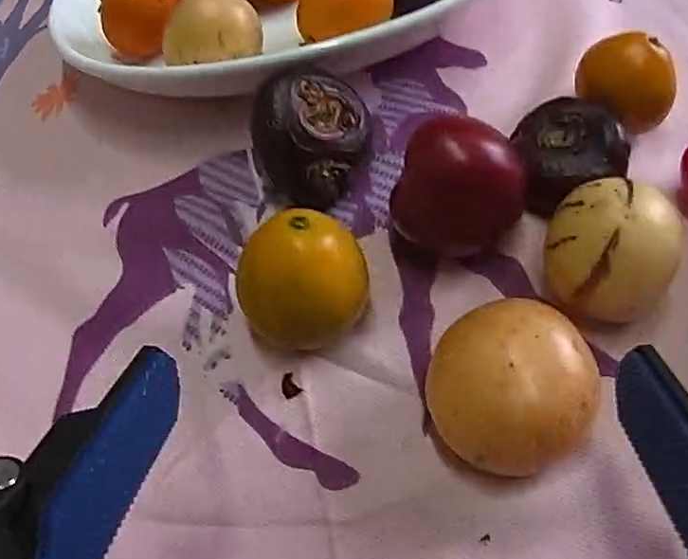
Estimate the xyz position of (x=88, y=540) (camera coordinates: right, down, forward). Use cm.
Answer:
(-3.9, 4.1, 7.7)

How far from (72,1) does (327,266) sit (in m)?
0.234

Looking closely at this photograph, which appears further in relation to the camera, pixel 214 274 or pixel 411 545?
pixel 214 274

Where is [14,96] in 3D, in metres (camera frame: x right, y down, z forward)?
(-0.188, -0.095, 0.279)

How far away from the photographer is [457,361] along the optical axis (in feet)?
0.439

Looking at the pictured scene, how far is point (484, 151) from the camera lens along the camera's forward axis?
15.5 cm

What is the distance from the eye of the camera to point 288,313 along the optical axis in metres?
0.152

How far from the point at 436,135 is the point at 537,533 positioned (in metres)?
0.110

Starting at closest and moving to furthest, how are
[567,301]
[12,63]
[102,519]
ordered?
[102,519] → [567,301] → [12,63]

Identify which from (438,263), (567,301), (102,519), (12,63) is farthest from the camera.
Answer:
(12,63)

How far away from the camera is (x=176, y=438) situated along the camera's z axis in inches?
6.36

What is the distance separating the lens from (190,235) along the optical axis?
0.200 meters

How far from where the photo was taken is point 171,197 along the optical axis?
0.697 feet

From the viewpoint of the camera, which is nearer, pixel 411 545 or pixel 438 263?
pixel 411 545

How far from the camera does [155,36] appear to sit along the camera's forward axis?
22.9cm

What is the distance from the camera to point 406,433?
0.152 metres

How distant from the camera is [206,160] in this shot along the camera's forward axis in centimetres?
22.2

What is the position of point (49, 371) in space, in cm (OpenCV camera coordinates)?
(-10.0, 3.4, 17.9)

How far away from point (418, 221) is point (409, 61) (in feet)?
0.340

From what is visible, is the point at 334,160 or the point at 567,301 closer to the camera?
the point at 567,301

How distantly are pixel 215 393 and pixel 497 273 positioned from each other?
0.301 ft

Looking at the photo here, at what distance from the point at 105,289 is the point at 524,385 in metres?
0.143

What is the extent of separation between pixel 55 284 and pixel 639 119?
218 millimetres
